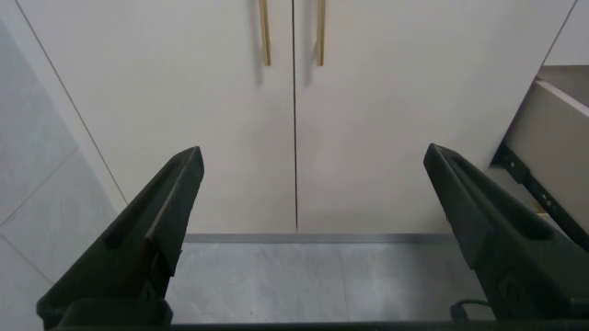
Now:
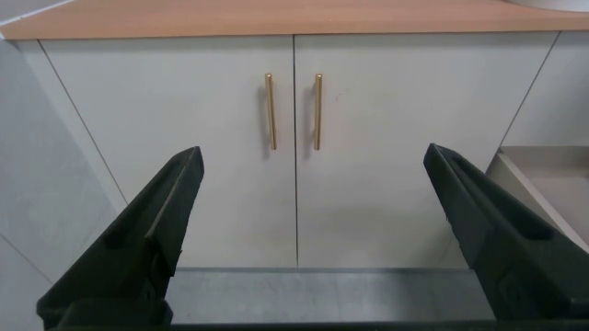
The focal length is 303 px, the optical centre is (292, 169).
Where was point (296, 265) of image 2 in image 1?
[296, 231]
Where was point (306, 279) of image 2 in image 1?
[306, 249]
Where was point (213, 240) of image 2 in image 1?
[201, 198]
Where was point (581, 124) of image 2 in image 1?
out of view
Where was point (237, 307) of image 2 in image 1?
[229, 279]
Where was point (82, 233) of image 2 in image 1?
[40, 175]
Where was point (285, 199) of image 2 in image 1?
[283, 141]
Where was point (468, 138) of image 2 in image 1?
[503, 55]
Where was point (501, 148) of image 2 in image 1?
[539, 75]
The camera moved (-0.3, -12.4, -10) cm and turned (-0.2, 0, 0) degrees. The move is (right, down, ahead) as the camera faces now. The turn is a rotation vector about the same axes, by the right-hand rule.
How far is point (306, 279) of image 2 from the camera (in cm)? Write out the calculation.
Match in image 1: (306, 249)
Lens distortion: small
With the camera's turn undone = (306, 249) rotated by (0.2, 0, 0) degrees = (306, 248)
Parallax in y = 248 − 279 = -31 px
Pixels from centre = 248 − 169 = 79 px
Depth = (focal length × move down − pixels from centre × move ahead) ÷ parallax = (303 × (-12.4) − 79 × (-10)) ÷ (-31) = (-3757.2 − (-790)) ÷ (-31) = -2967.2 ÷ (-31) = 95.7 cm
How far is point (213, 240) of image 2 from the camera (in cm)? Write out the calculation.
Match in image 1: (201, 198)
Lens distortion: small
With the camera's turn undone = (201, 198) rotated by (0.2, 0, 0) degrees = (201, 197)
Parallax in y = 197 − 240 = -43 px
Pixels from centre = 197 − 169 = 28 px
Depth = (focal length × move down − pixels from centre × move ahead) ÷ parallax = (303 × (-12.4) − 28 × (-10)) ÷ (-43) = (-3757.2 − (-280)) ÷ (-43) = -3477.2 ÷ (-43) = 80.9 cm
